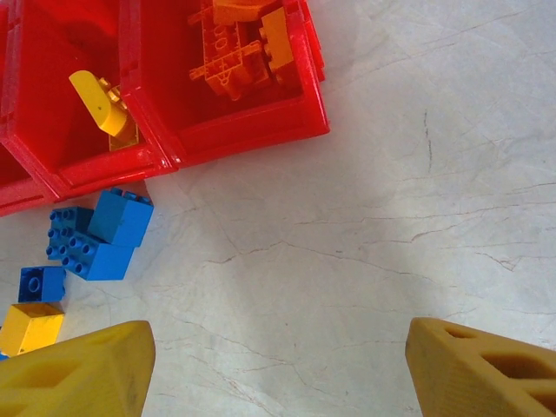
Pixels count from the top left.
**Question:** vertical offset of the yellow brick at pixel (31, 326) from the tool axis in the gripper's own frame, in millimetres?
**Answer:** The gripper should go 146 millimeters down.

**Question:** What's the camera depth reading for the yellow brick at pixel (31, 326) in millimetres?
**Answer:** The depth is 291 millimeters.

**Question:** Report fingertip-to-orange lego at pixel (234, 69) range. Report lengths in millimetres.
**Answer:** Approximately 208 millimeters.

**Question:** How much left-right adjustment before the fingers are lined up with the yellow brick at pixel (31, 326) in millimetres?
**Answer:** About 211 millimeters left, I think.

